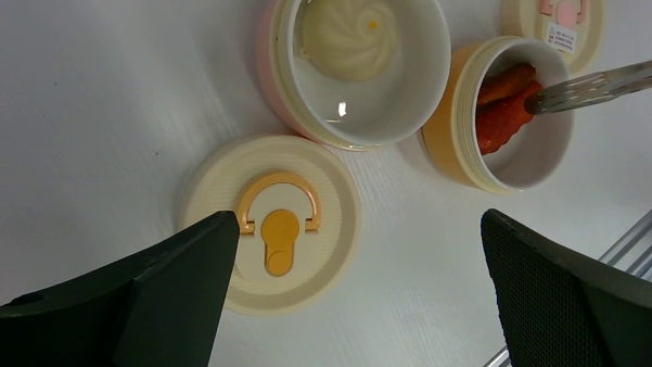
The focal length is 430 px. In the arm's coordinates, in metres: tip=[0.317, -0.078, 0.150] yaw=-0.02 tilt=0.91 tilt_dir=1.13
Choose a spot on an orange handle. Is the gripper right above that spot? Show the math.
Orange handle: at (293, 178)
Going straight down, the gripper lands at: (265, 186)
Offset right in the picture: about 0.018 m
Offset up in the picture: about 0.004 m
Picture right, in the arm's axes = (cos(yaw), sin(yaw)) = (cos(-0.02), sin(-0.02)) = (1.000, -0.020)
Picture up, in the arm's axes = (-sin(yaw), cos(yaw)) = (0.020, 1.000)
Move = offset right * picture right + offset up * picture up = 0.018 * (1.000, -0.020) + 0.004 * (0.020, 1.000) = (0.018, 0.004) m
Goal = tip + move = (0.317, -0.078) + (0.018, 0.004) = (0.335, -0.074) m
Distance to move = sqrt(0.018^2 + 0.004^2) = 0.018 m
Lined up (within 0.02 m)? 0.018 < 0.02, so yes
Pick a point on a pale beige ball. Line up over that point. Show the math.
Pale beige ball: at (347, 16)
Going straight down, the gripper lands at: (265, 186)
Offset right in the picture: about 0.038 m
Offset up in the picture: about 0.097 m
Picture right, in the arm's axes = (cos(yaw), sin(yaw)) = (cos(-0.02), sin(-0.02)) = (1.000, -0.020)
Picture up, in the arm's axes = (-sin(yaw), cos(yaw)) = (0.020, 1.000)
Move = offset right * picture right + offset up * picture up = 0.038 * (1.000, -0.020) + 0.097 * (0.020, 1.000) = (0.040, 0.096) m
Goal = tip + move = (0.317, -0.078) + (0.040, 0.096) = (0.357, 0.018) m
Distance to move = sqrt(0.040^2 + 0.096^2) = 0.104 m
Lined up already (within 0.02 m)? 0.104 >= 0.02, so no
